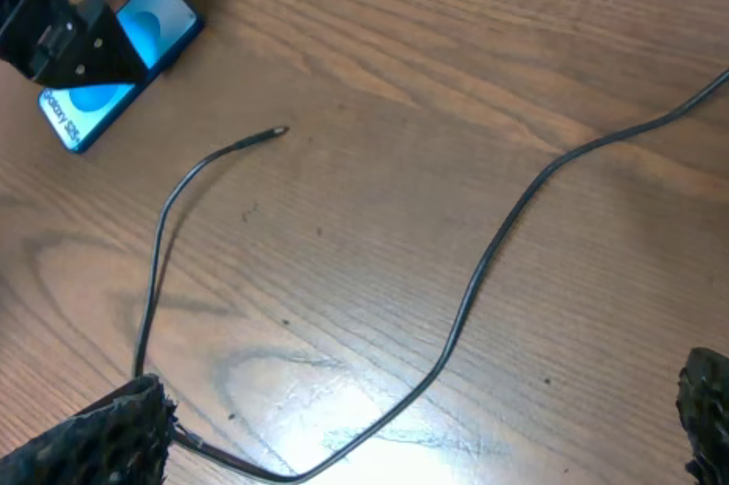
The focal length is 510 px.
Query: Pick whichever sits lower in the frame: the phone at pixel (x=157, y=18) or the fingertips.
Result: the fingertips
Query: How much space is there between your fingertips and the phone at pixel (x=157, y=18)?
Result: 426 mm
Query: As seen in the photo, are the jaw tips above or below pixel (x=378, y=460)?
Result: above
